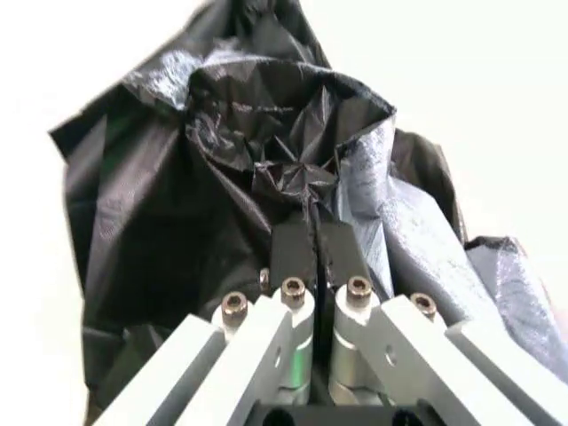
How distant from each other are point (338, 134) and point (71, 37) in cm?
19.8

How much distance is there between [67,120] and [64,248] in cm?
8.8

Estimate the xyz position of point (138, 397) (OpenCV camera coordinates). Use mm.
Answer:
(-31, 29, 61)

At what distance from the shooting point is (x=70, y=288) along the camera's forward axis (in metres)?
0.26

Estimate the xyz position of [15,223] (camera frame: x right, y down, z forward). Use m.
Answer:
(-0.210, 0.005, 0.221)

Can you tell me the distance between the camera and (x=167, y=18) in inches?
8.95

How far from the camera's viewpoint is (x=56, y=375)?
281 millimetres

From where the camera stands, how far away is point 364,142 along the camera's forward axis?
13.4cm

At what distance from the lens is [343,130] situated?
143 millimetres

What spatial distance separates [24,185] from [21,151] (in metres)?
0.02

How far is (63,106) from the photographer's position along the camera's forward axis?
21.2 centimetres

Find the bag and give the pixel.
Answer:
(223, 178)

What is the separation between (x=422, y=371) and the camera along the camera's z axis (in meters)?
0.06

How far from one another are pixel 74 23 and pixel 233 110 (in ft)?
0.47

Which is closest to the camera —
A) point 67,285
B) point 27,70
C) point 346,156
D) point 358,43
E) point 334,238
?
point 334,238

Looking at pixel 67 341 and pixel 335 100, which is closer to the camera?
pixel 335 100

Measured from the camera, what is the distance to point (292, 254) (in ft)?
0.35

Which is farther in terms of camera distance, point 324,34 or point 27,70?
point 324,34
